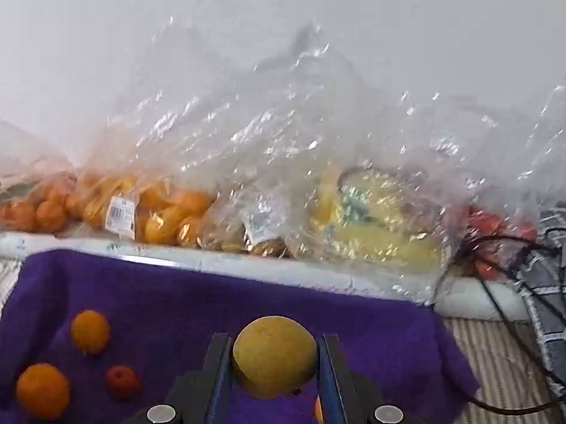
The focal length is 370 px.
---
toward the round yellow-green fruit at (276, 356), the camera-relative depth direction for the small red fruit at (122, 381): closer
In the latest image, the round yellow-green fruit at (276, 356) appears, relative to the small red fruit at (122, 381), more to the right.
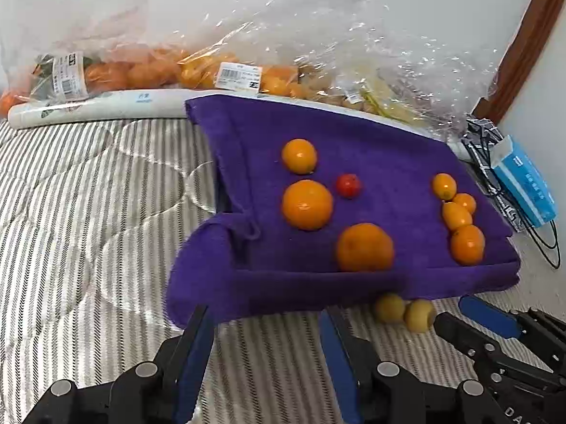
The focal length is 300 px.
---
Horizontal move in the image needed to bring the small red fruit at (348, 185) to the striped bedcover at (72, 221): left.
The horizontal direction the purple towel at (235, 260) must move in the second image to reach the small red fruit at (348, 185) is right.
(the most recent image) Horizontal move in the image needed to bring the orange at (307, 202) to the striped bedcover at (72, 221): left.
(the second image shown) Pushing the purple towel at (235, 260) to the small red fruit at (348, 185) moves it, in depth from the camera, farther
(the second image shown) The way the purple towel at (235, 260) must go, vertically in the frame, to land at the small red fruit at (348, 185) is up.
